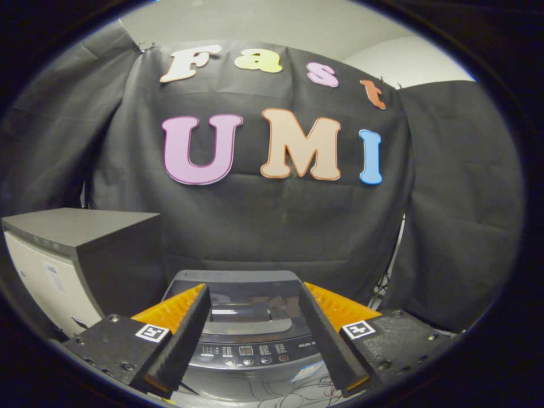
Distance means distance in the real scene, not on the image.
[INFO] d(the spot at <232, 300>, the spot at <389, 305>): 47.5 inches
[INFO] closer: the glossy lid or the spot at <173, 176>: the glossy lid
